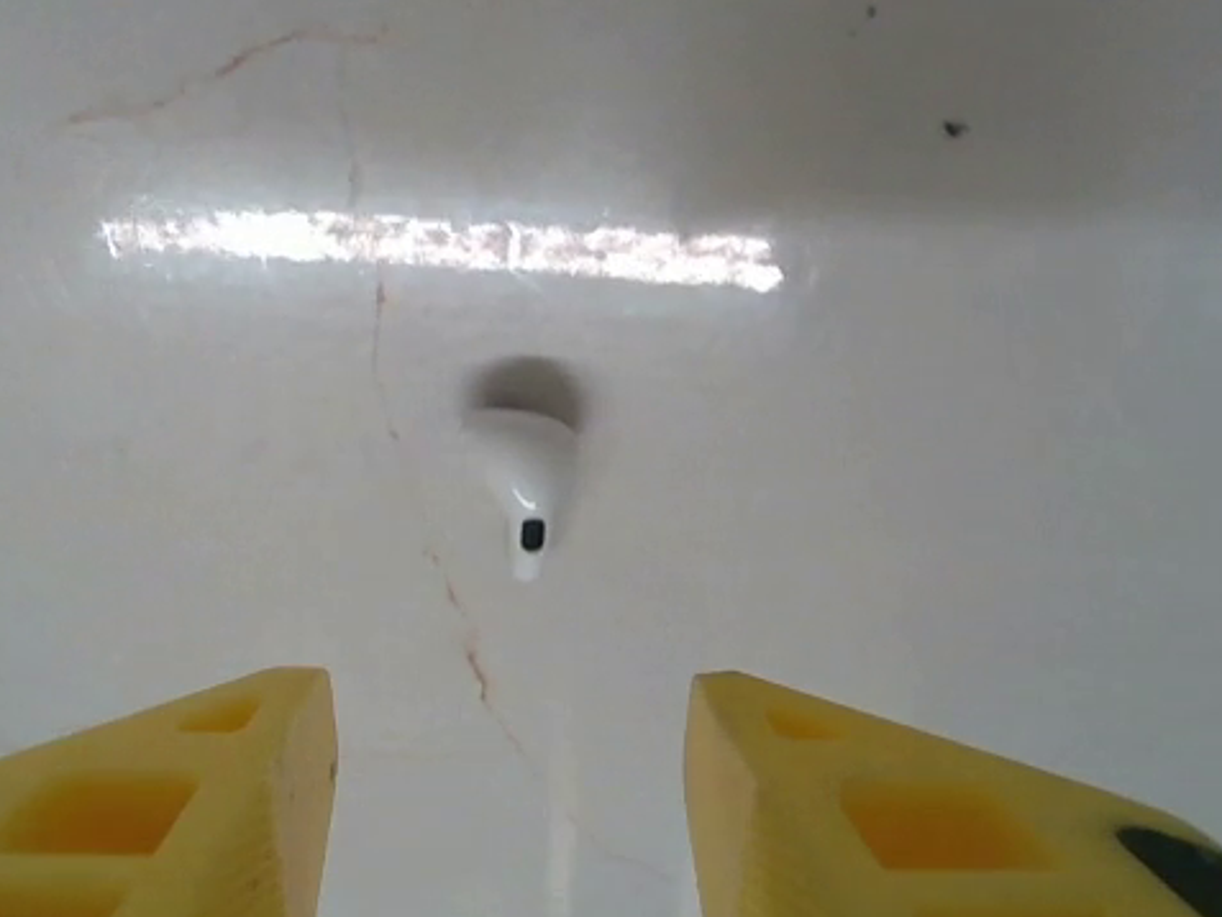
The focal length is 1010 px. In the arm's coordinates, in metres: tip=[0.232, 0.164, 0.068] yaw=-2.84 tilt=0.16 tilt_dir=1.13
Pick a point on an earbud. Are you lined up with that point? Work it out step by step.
Earbud: pixel (521, 446)
Spot straight below the gripper: (553, 388)
Gap right in the picture ≈ -0.005 m
Gap up in the picture ≈ -0.009 m
Picture right, in the arm's axes = (cos(yaw), sin(yaw)) = (cos(-2.84), sin(-2.84)) = (-0.955, -0.297)
Picture up, in the arm's axes = (-sin(yaw), cos(yaw)) = (0.297, -0.955)
Move = gap right · picture right + gap up · picture up = -0.005 · (-0.955, -0.297) + (-0.009) · (0.297, -0.955) = (0.002, 0.010) m
Target = tip + move = (0.232, 0.164) + (0.002, 0.010) = (0.234, 0.174) m
Distance to move = √(0.002² + 0.010²) = 0.010 m
Lined up (within 0.02 m)? 0.010 < 0.02, so yes
